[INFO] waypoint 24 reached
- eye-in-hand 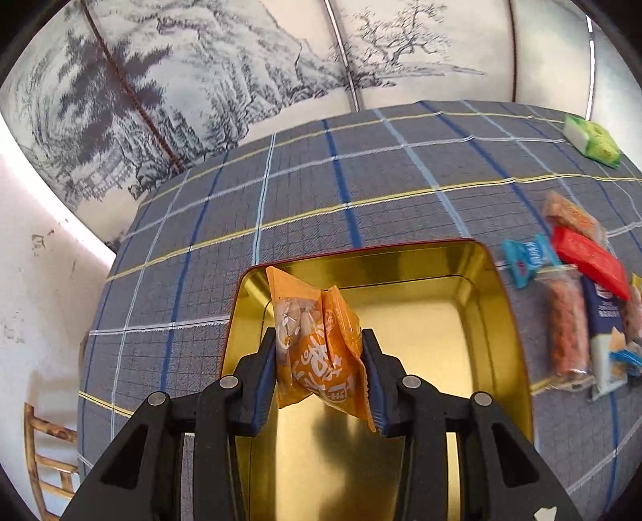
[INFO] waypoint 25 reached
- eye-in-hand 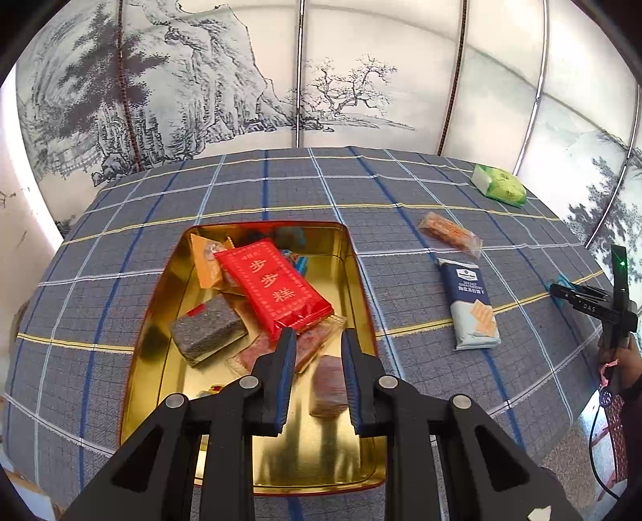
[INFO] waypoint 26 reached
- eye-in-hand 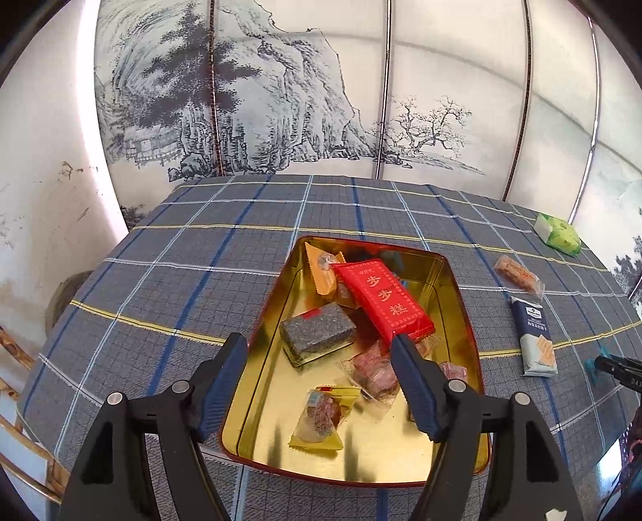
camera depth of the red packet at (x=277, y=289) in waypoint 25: 21 cm
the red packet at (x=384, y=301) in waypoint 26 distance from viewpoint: 22 cm
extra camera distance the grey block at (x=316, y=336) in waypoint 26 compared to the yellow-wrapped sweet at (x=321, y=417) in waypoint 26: 5 cm
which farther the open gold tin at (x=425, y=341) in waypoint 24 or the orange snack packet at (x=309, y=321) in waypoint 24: the open gold tin
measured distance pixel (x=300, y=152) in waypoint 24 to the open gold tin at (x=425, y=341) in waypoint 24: 33 cm
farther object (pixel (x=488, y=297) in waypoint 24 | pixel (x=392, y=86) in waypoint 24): pixel (x=392, y=86) in waypoint 24
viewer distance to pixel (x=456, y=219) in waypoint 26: 45 cm
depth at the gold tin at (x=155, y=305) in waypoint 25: 17 cm
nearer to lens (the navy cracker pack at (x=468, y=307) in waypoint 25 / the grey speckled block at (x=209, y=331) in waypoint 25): the grey speckled block
